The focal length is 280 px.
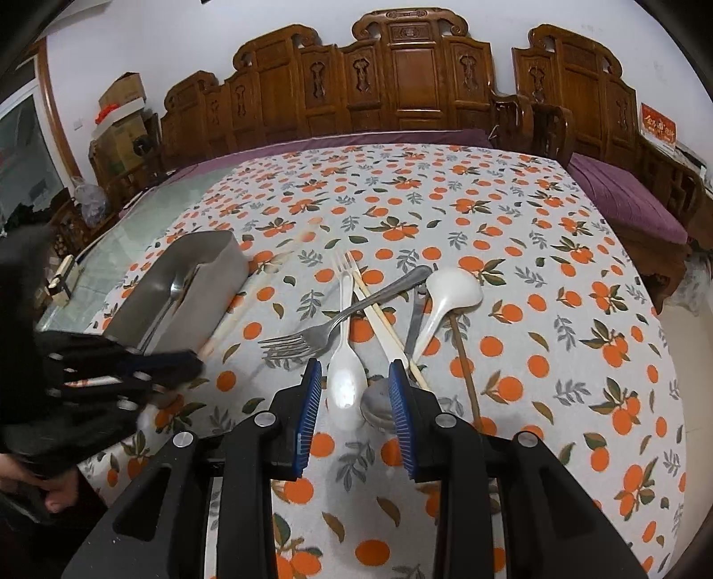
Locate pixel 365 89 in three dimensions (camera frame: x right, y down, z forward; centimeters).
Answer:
(4.8, -96.9, 98.4)

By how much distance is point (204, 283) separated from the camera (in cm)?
24.3

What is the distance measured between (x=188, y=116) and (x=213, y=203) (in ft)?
4.854

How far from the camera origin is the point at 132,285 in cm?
36.8

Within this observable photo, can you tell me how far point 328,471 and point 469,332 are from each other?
157mm

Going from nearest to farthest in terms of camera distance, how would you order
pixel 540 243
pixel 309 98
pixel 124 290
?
pixel 540 243
pixel 124 290
pixel 309 98

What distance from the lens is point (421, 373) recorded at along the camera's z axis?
20.1 cm

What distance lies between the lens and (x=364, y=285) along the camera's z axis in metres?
0.267

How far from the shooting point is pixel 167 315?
292 mm

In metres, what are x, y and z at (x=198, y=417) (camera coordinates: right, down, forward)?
(-0.137, 0.103, 0.198)

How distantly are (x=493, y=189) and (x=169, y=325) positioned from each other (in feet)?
1.546

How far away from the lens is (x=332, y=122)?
3.665 ft

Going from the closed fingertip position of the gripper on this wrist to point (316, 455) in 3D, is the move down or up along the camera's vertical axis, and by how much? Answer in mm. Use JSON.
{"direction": "down", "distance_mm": 72}

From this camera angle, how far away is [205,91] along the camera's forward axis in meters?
1.137

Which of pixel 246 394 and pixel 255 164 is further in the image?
pixel 255 164

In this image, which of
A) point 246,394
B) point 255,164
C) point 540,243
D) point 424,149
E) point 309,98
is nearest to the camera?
point 246,394

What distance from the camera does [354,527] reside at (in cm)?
13.2

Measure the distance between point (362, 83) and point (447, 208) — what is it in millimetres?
1072

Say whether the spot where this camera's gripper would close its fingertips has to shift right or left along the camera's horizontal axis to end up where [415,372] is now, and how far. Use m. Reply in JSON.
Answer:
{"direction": "right", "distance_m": 0.045}

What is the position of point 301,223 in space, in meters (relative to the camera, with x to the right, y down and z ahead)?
(-0.076, -0.110, 0.375)

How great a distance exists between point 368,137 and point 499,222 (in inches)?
35.34

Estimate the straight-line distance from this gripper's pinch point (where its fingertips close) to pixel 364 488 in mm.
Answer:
89

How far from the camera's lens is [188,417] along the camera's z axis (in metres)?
0.199

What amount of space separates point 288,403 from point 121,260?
25.99 inches

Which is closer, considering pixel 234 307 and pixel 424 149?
pixel 234 307

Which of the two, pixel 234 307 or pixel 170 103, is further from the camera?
pixel 170 103

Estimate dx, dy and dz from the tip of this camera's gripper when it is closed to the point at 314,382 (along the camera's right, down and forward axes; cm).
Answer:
(-1.6, -0.5, -2.7)
